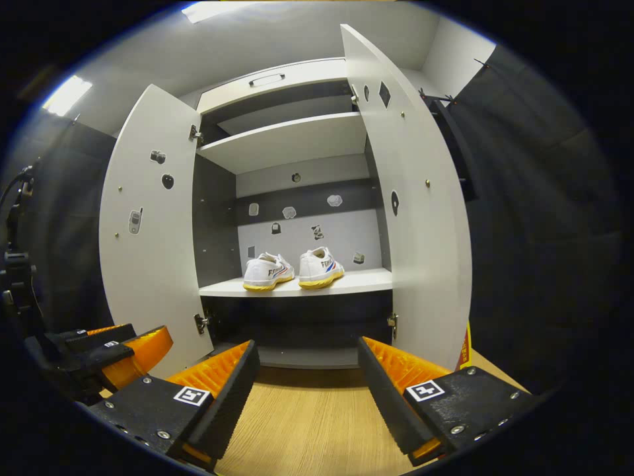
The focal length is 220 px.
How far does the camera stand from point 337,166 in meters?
0.717

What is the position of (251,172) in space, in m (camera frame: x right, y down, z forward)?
(-0.250, -0.290, 0.763)

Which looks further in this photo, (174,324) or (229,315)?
(229,315)

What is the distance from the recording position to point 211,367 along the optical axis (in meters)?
0.093

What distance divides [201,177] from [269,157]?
24.2 centimetres

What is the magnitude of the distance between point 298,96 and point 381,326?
2.666 feet

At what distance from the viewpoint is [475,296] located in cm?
71.3

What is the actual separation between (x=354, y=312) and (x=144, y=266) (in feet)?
1.970

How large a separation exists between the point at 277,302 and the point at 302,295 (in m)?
0.293

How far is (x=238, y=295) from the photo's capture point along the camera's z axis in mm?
452

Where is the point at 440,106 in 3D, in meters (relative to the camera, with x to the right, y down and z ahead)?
(0.751, -0.890, 0.860)

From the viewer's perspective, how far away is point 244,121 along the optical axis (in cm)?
61.2

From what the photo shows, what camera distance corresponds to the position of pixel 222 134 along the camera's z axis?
2.084 ft

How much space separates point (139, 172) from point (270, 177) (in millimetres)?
505

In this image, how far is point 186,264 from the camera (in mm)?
437

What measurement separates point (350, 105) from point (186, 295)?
81.2 centimetres

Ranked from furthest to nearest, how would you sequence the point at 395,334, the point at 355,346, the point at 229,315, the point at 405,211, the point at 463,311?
1. the point at 229,315
2. the point at 355,346
3. the point at 395,334
4. the point at 405,211
5. the point at 463,311

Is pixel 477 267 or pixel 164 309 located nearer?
pixel 164 309

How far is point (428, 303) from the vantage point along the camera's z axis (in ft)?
0.675

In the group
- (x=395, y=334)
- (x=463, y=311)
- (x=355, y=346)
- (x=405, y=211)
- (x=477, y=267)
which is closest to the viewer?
(x=463, y=311)

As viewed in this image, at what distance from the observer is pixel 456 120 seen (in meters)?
0.843

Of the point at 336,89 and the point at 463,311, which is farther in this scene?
the point at 336,89

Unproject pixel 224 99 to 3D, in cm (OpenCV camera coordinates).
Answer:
(-27.9, -49.7, 48.0)
